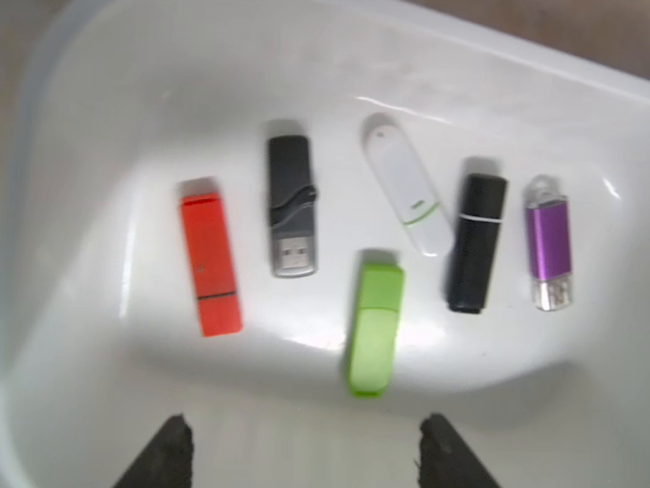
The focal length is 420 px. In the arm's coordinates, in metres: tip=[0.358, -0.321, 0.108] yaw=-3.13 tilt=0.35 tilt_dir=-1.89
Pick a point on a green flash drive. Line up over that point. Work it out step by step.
Green flash drive: pixel (380, 291)
Going straight down, the gripper lands at: (298, 289)
Offset right in the image: about 0.035 m
Offset up in the image: about 0.000 m
Image right, in the arm's axes = (cos(yaw), sin(yaw)) = (cos(-3.13), sin(-3.13)) = (-1.000, -0.012)
Image up, in the arm's axes = (-sin(yaw), cos(yaw)) = (0.012, -1.000)
Move = offset right * image right + offset up * image up = 0.035 * (-1.000, -0.012) + 0.000 * (0.012, -1.000) = (-0.035, 0.000) m
Goal = tip + move = (0.358, -0.321) + (-0.035, 0.000) = (0.323, -0.321) m
Length of the move = sqrt((-0.035)^2 + 0.000^2) = 0.035 m
Lined up before moving (within 0.02 m)? 0.035 >= 0.02, so no
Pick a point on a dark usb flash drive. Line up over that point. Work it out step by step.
Dark usb flash drive: pixel (484, 197)
Going straight down, the gripper lands at: (298, 289)
Offset right in the image: about 0.079 m
Offset up in the image: about 0.037 m
Image right, in the arm's axes = (cos(yaw), sin(yaw)) = (cos(-3.13), sin(-3.13)) = (-1.000, -0.012)
Image up, in the arm's axes = (-sin(yaw), cos(yaw)) = (0.012, -1.000)
Move = offset right * image right + offset up * image up = 0.079 * (-1.000, -0.012) + 0.037 * (0.012, -1.000) = (-0.079, -0.038) m
Goal = tip + move = (0.358, -0.321) + (-0.079, -0.038) = (0.279, -0.359) m
Length of the move = sqrt((-0.079)^2 + (-0.038)^2) = 0.088 m
Lined up before moving (within 0.02 m)? 0.088 >= 0.02, so no
